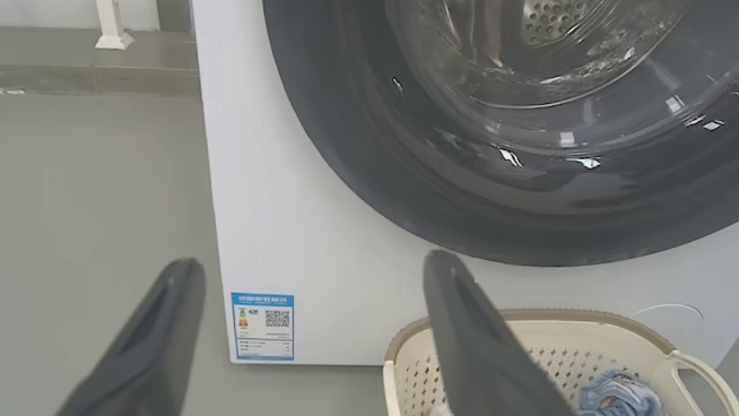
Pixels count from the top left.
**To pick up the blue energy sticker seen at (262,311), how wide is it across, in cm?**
Maybe 6.1 cm.

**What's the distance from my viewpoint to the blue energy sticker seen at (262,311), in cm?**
Estimated at 57.3 cm.

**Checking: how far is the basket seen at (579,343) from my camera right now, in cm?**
About 57.4 cm.

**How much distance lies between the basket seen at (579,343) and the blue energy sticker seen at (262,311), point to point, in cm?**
Roughly 32.7 cm in a straight line.

